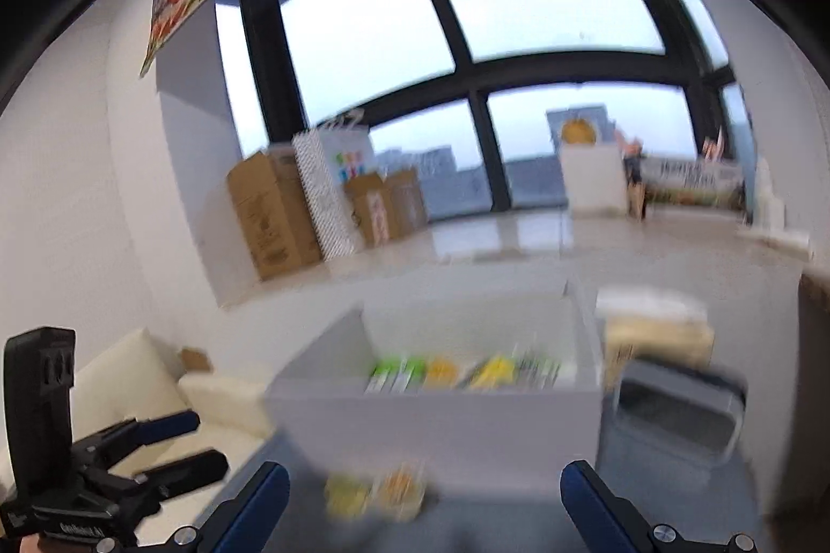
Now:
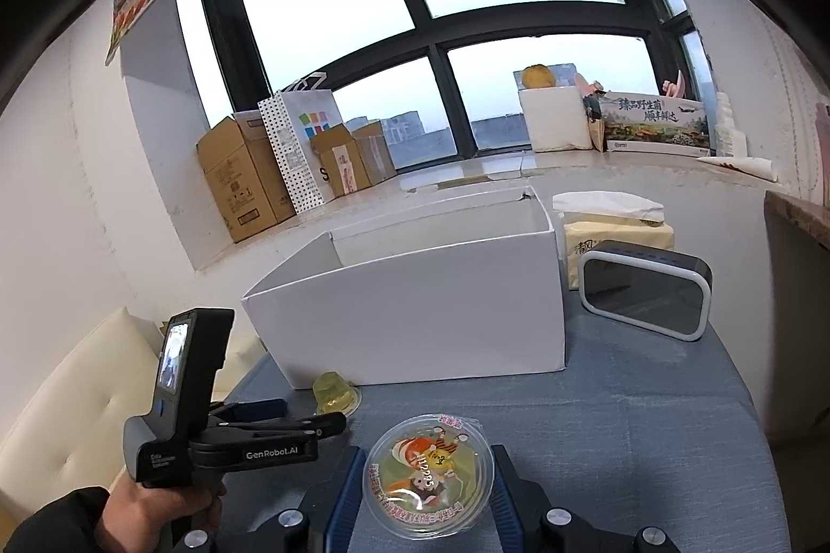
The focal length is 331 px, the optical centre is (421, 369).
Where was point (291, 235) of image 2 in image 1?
[319, 290]
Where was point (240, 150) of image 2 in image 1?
[271, 188]
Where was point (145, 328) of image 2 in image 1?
[165, 352]
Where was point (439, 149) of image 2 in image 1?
[473, 198]
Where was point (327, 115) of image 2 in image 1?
[362, 155]
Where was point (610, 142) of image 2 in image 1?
[649, 208]
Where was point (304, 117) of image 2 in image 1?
[339, 157]
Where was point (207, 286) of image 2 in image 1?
[231, 324]
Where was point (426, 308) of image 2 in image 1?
[458, 440]
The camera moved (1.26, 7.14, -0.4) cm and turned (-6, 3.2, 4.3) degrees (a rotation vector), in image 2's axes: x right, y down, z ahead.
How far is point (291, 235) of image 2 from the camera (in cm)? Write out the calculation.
Match in image 1: (319, 290)
Lens distortion: too large to triangulate
Estimated depth ~ 62.2 cm
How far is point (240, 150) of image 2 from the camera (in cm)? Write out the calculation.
Match in image 1: (271, 188)
Lens distortion: too large to triangulate
Estimated depth ~ 67.1 cm
